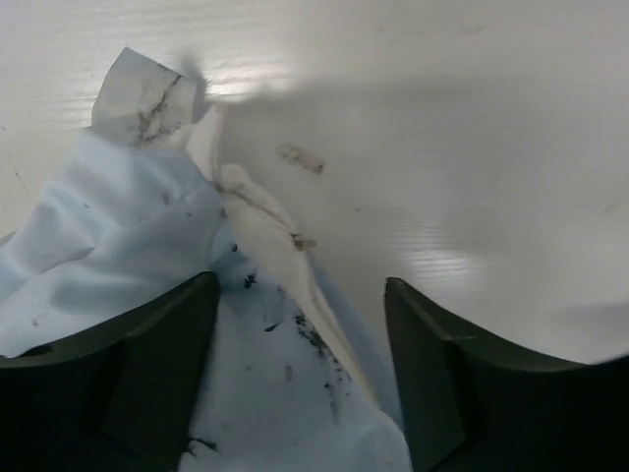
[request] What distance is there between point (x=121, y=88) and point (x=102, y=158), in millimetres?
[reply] Estimated: 59 mm.
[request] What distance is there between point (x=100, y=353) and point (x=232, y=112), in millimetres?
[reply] Estimated: 178 mm.
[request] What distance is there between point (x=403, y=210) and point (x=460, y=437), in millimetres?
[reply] Estimated: 186 mm.
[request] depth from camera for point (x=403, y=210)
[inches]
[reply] Close to 9.7 in.
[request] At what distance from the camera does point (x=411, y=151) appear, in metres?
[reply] Roughly 0.231 m from the viewpoint.
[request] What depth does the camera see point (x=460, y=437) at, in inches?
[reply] Depth: 2.8 in.
